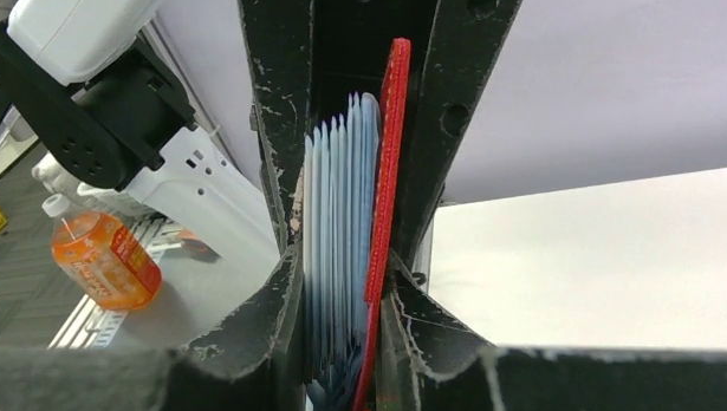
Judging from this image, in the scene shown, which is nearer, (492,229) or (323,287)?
(323,287)

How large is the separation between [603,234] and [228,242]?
1.402ft

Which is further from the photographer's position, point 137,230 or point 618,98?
point 137,230

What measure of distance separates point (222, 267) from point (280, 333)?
0.722 m

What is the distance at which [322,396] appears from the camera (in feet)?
0.347

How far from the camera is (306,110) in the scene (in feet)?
0.476

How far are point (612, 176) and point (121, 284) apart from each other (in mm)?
698

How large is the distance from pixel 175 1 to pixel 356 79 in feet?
1.877

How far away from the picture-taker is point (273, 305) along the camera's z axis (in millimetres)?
97

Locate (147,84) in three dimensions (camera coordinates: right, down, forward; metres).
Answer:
(-0.160, -0.090, 0.370)

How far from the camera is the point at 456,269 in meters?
0.629

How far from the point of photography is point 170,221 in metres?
0.929

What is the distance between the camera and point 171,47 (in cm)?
67.7

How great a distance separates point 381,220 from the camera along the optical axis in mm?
108

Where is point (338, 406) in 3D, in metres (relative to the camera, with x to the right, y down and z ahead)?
(-0.005, 0.042, 0.106)

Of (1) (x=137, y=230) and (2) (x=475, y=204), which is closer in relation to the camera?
(2) (x=475, y=204)

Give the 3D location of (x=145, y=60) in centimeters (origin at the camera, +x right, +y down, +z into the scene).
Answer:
(-16.2, -10.8, 37.2)

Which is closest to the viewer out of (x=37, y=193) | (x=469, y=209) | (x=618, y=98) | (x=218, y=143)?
(x=618, y=98)

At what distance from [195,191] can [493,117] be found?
0.420 meters

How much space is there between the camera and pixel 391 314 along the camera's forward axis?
0.095m

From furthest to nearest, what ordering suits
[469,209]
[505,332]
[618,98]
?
1. [469,209]
2. [618,98]
3. [505,332]

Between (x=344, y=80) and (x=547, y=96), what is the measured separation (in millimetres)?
531

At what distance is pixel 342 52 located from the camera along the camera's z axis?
156 mm
